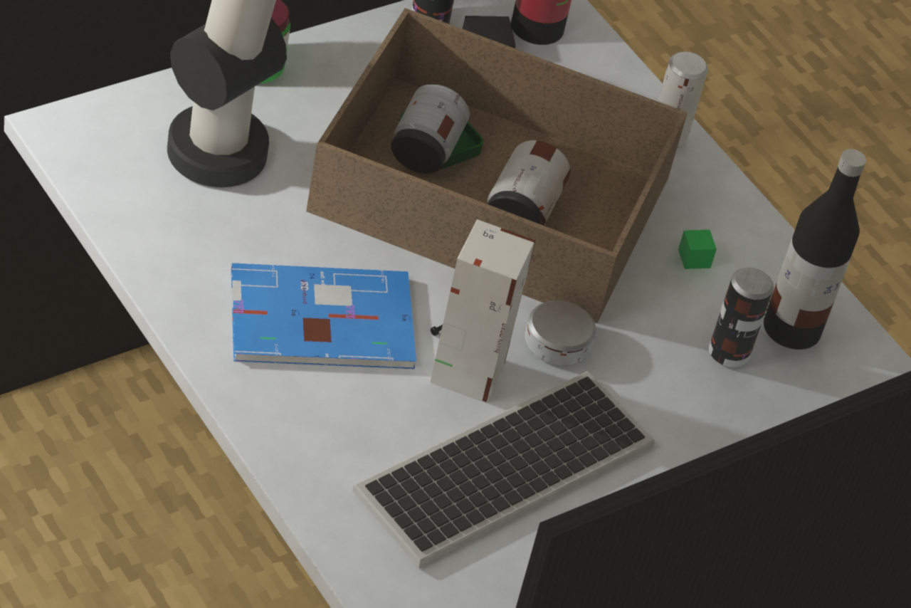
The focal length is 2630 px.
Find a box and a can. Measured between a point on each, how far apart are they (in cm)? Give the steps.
Box: pixel (482, 310), depth ≈ 308.8 cm
Can: pixel (560, 332), depth ≈ 324.3 cm
Offset in the image plane ≈ 10.2 cm
Depth offset = 324.3 - 308.8 = 15.5 cm
Total distance = √(offset in the image plane² + depth offset²) = √(10.2² + 15.5²) = 18.6 cm
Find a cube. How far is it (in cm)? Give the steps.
Location: (697, 249)
Edge pixels: (696, 230), (698, 268)
Apparent size = √((698 - 696)² + (268 - 230)²) = 38 px
Actual size ≈ 4.9 cm
Depth = focal length · actual size / apparent size = 2630 · 4.9 / 38 = 339.1 cm
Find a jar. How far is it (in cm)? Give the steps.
Location: (430, 129)
Edge pixels: (409, 168), (450, 89)
Apparent size = √((450 - 409)² + (168 - 89)²) = 89 px
Actual size ≈ 11.5 cm
Depth = focal length · actual size / apparent size = 2630 · 11.5 / 89 = 339.8 cm
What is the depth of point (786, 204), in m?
4.804
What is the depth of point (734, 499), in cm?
261.6
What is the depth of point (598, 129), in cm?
349.5
